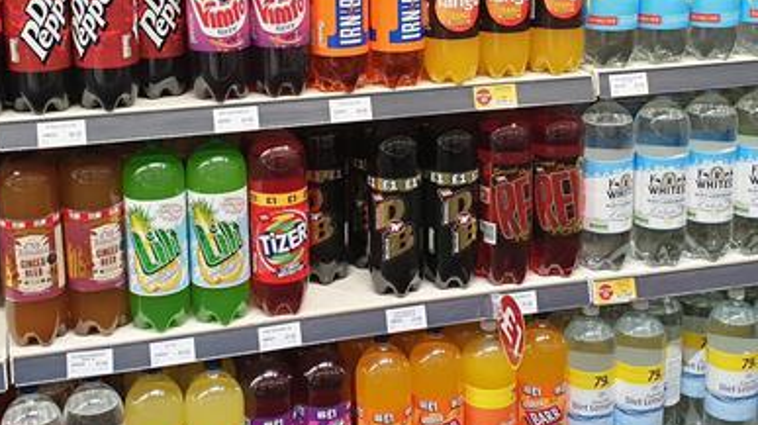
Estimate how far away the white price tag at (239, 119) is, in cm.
236.7
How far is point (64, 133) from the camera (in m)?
2.27
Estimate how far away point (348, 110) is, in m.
2.44
